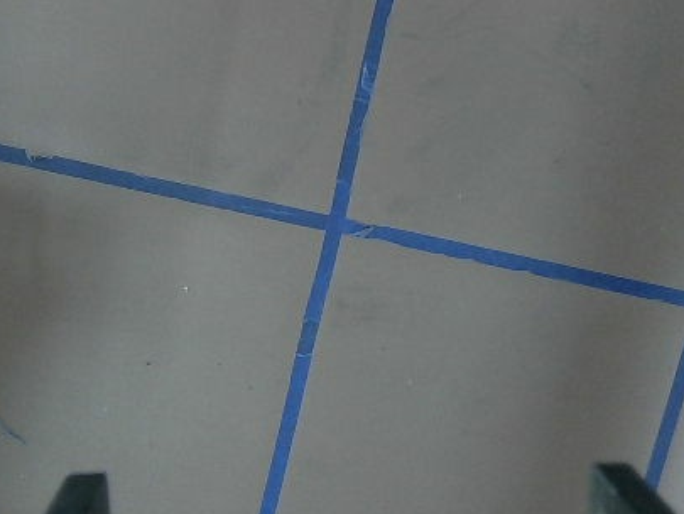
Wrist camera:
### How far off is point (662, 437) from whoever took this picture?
529 mm

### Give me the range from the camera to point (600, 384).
518 mm

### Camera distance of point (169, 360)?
488 mm

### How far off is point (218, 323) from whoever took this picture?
487 mm

